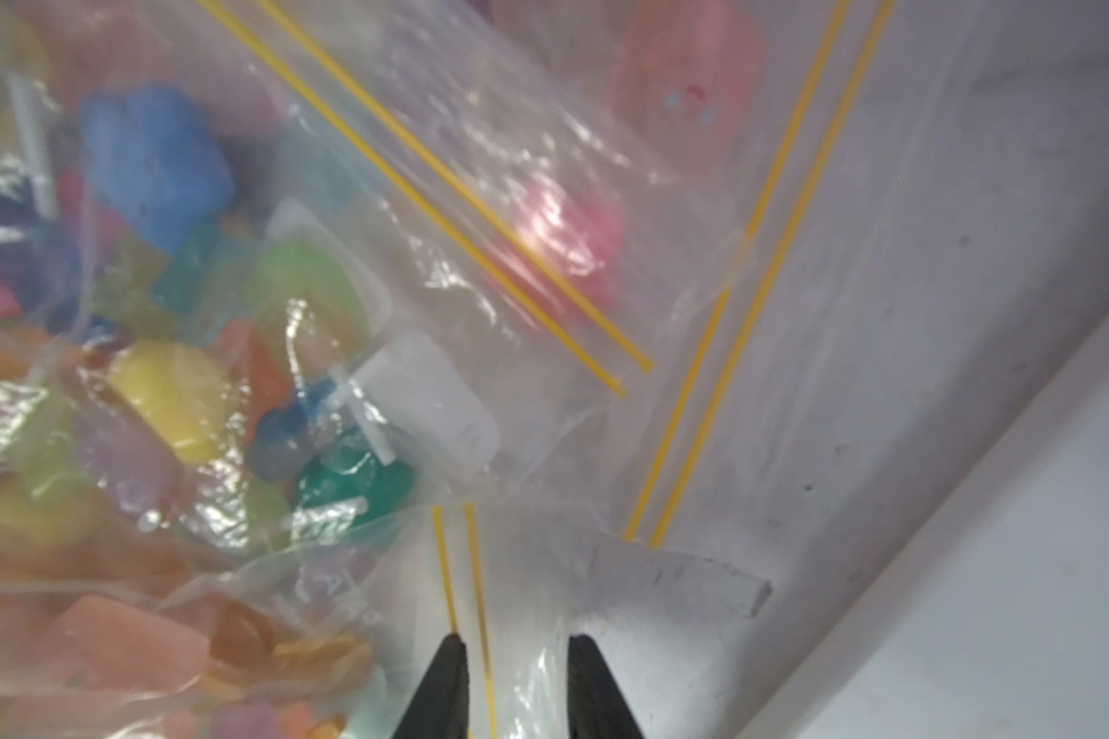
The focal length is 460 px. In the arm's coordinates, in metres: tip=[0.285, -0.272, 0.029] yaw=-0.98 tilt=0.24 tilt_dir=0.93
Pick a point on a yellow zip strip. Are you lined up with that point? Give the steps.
Yellow zip strip: pixel (232, 26)
Going straight down, the gripper lands at: (529, 628)
Offset right in the image: about -0.040 m
Offset up in the image: about 0.104 m
Image right, in the arm's axes = (cos(yaw), sin(yaw)) = (cos(-0.98), sin(-0.98)) = (0.557, -0.830)
Image up, in the arm's axes = (-sin(yaw), cos(yaw)) = (0.830, 0.557)
Move = offset right * image right + offset up * image up = -0.040 * (0.557, -0.830) + 0.104 * (0.830, 0.557) = (0.064, 0.091) m
Target = tip + move = (0.285, -0.272) + (0.064, 0.091) = (0.349, -0.181) m
Distance to move = sqrt(0.064^2 + 0.091^2) = 0.111 m
Lined up (within 0.02 m)? 0.111 >= 0.02, so no
